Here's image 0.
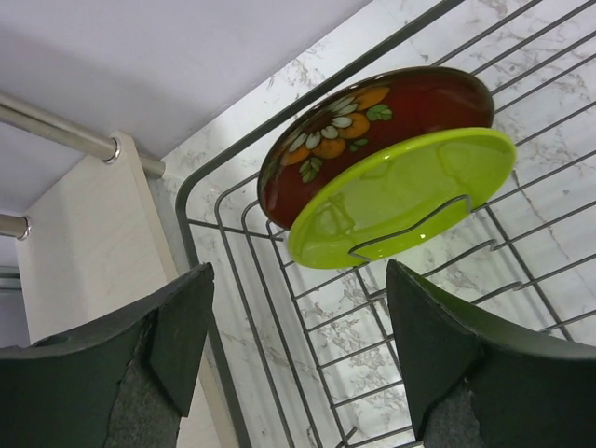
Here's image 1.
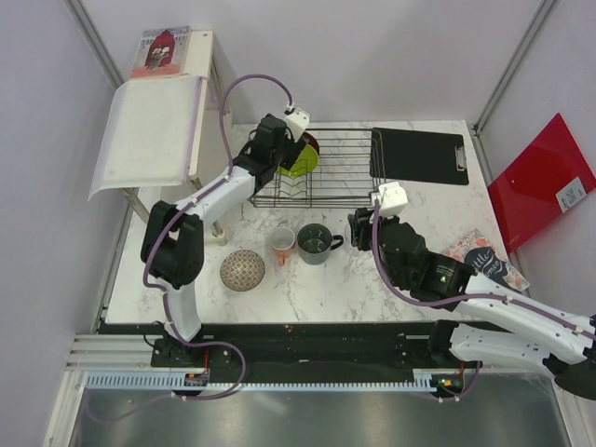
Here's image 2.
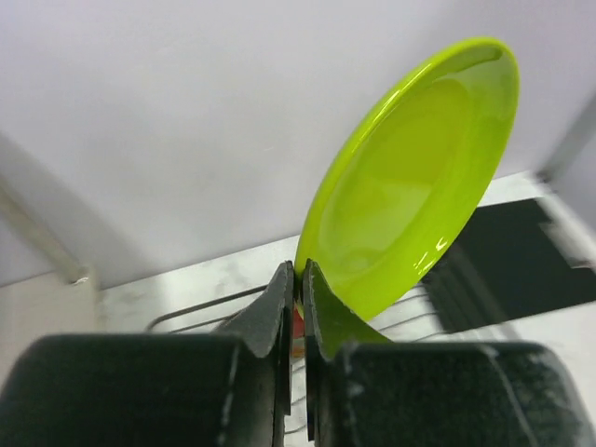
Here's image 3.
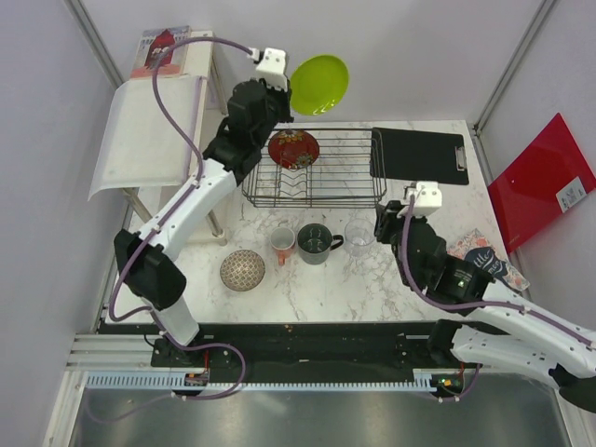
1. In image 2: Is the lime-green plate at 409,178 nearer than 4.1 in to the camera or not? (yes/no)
No.
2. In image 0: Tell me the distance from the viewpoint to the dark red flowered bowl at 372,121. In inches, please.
Roughly 8.6 in.
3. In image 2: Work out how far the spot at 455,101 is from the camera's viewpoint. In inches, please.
Roughly 7.0 in.
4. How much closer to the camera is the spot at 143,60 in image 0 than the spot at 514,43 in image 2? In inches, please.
5.6 in.
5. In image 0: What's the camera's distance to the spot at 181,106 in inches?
Roughly 15.7 in.
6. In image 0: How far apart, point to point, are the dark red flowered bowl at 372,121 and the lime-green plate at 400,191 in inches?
Roughly 1.8 in.
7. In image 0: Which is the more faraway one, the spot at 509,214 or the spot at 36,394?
The spot at 509,214.
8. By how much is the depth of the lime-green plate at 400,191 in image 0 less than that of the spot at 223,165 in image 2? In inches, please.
10.4 in.
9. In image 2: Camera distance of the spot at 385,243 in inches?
Roughly 8.5 in.
